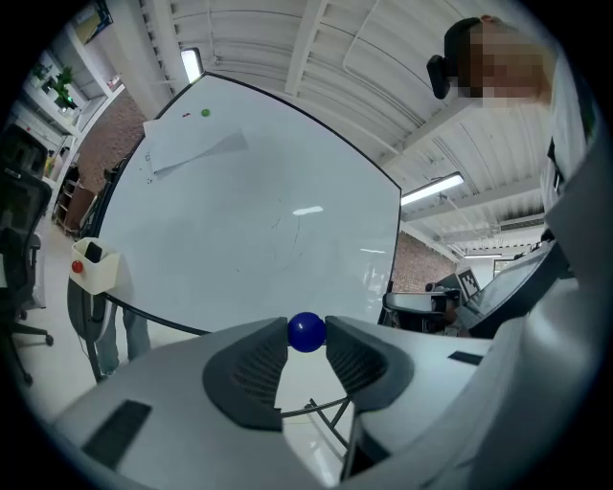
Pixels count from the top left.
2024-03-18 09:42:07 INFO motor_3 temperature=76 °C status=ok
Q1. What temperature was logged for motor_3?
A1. The logged temperature for motor_3 was 76 °C.

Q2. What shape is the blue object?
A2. It is round, like a ball.

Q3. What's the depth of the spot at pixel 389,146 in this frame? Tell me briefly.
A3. The depth is 158.8 centimeters.

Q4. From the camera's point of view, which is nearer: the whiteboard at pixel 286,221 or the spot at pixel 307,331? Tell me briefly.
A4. Closer: the spot at pixel 307,331

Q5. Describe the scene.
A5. A gripper holds a small blue ball in front of a large white board with a dark border. Around it is an office or workshop space with black chairs, shelves and a white beamed ceiling. A person wearing a dark cap is at the upper right, with their face blurred out.

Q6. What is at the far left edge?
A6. A black office chair

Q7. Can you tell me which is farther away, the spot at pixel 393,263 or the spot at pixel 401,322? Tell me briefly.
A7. The spot at pixel 393,263.

